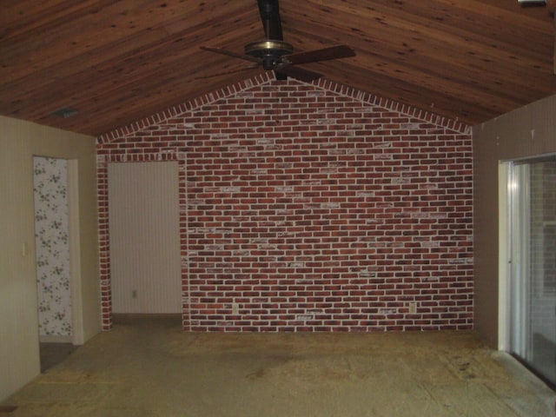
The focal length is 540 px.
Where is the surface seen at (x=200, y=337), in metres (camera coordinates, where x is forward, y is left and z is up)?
(6.02, 0.86, -1.43)

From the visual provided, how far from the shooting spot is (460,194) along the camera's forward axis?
19.8ft

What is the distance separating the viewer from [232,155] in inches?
243

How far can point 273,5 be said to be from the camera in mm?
3516

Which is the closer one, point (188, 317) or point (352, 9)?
point (352, 9)

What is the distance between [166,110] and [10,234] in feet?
7.75

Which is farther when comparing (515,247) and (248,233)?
(248,233)

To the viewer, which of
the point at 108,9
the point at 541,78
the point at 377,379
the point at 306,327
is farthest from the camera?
the point at 306,327

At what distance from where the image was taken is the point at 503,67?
3.65 meters

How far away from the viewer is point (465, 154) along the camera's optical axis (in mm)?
6016

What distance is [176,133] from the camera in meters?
6.21

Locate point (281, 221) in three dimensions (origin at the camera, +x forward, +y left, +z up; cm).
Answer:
(613, -3, -15)

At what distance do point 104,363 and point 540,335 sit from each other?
3931mm

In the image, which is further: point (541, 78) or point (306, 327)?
point (306, 327)

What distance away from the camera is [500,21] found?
2.96 meters

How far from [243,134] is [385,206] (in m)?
1.79

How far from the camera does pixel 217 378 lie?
15.5 ft

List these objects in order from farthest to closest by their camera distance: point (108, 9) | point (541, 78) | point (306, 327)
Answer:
point (306, 327), point (541, 78), point (108, 9)

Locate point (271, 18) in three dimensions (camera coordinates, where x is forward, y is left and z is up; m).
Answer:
(3.64, 0.04, 1.27)

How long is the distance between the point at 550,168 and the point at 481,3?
2.10 meters

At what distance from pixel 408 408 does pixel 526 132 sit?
239 centimetres

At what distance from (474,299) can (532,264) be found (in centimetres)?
130

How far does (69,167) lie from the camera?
571 centimetres
